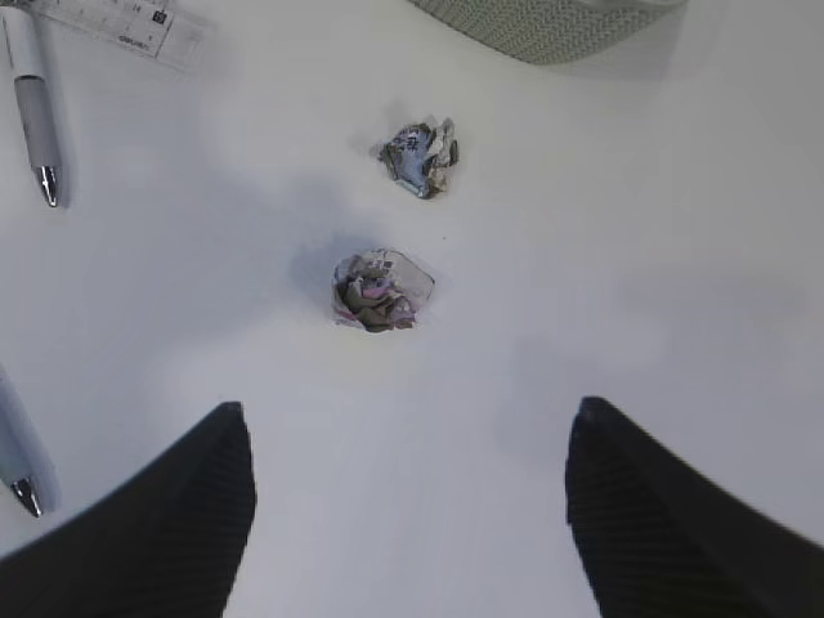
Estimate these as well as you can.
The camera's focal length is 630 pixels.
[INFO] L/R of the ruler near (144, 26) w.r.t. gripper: left
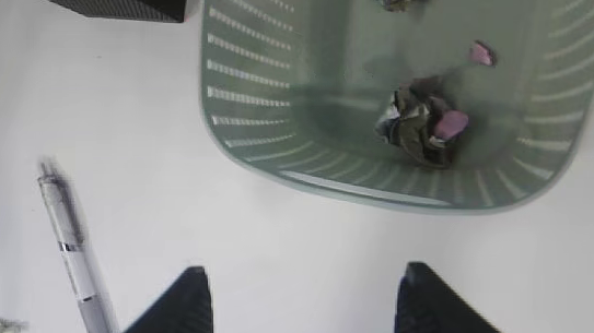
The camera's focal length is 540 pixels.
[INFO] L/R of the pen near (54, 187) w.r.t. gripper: left
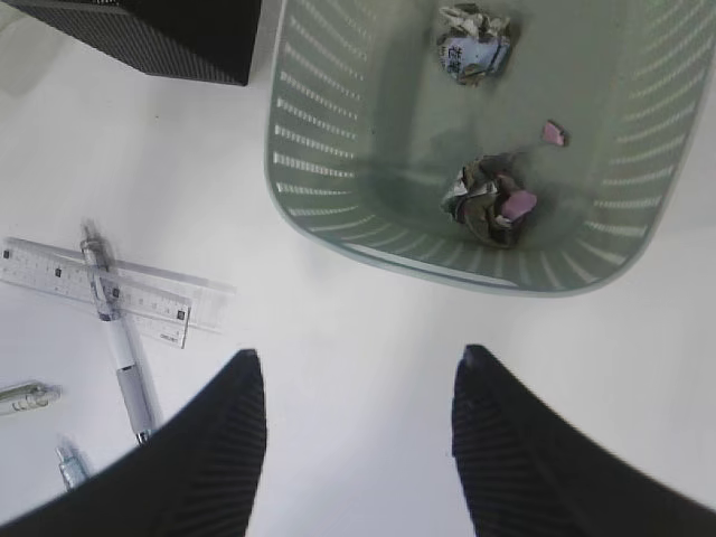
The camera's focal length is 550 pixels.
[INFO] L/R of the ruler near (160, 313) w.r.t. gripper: left
